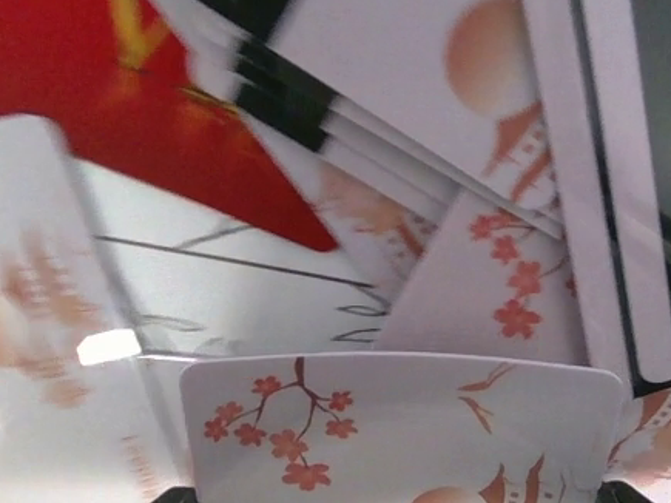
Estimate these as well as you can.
(1) closer to camera: the point at [216, 344] or the point at [242, 25]?
Solution: the point at [242, 25]
(2) Please report the distance between the lens and the pale card at [398, 428]. (in centimeters)
Solution: approximately 9.5 centimeters
(3) Tell me which of the point at [400, 22] and the point at [526, 479] is more distant from the lens.
Solution: the point at [526, 479]
(4) The point at [523, 347] and the point at [79, 489]: which of them is farther from the lens?
Solution: the point at [79, 489]
